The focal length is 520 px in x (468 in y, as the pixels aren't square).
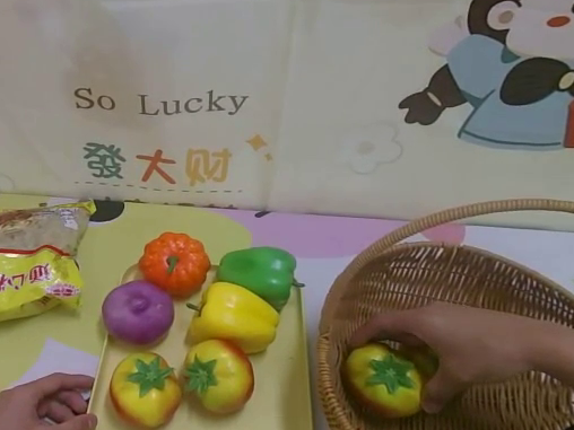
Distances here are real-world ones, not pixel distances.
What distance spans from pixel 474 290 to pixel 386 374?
161 millimetres

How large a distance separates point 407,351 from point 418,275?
0.318 feet

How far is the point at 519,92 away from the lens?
623mm

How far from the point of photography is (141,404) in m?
0.472

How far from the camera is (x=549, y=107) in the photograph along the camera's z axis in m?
0.636

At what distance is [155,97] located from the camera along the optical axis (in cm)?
59.5

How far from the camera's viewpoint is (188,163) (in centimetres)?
67.7

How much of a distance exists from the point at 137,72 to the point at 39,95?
0.134m

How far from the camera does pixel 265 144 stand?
2.229 feet

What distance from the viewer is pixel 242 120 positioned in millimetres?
650

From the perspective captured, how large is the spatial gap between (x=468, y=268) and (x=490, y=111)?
0.662 feet

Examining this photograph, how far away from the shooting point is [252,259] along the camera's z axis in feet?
1.951

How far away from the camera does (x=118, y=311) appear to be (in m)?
0.540

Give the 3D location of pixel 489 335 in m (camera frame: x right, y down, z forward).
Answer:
(0.154, 0.104, 0.455)

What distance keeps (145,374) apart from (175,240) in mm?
175

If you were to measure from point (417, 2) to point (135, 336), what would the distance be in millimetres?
479

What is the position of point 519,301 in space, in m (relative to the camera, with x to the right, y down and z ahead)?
(0.230, 0.096, 0.595)

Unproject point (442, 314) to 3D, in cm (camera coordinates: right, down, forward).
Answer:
(12.6, 9.1, 47.7)
